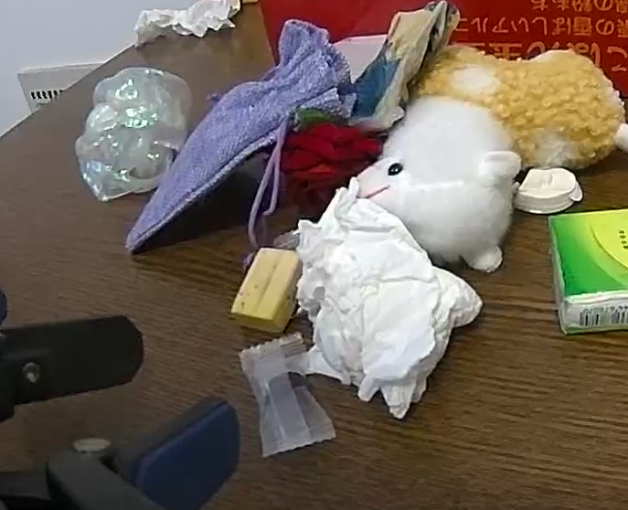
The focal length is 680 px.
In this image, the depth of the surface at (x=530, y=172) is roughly 0.302 metres.
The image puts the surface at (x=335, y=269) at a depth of 0.243 metres.
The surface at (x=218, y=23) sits 0.620 metres from the camera.
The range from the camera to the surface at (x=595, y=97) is 0.283 metres.
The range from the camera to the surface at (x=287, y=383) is 0.231 metres.
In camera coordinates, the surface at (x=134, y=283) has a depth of 0.323 metres.
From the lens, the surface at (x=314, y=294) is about 0.250 metres away.
